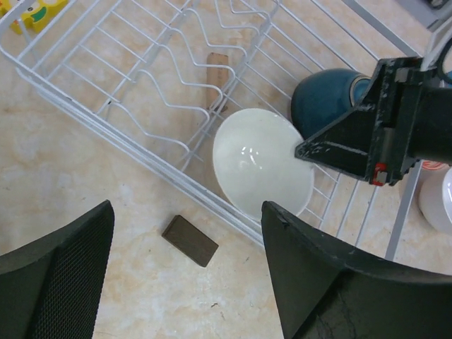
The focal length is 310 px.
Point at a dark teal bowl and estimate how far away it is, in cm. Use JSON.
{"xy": [329, 91], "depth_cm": 36.2}
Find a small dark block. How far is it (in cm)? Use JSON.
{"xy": [181, 234], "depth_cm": 33.8}
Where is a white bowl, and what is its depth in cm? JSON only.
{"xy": [260, 172], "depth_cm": 33.1}
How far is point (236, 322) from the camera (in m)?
0.353
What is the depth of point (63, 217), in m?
0.315
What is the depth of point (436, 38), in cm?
21.5
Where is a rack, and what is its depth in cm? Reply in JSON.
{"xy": [113, 63], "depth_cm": 36.6}
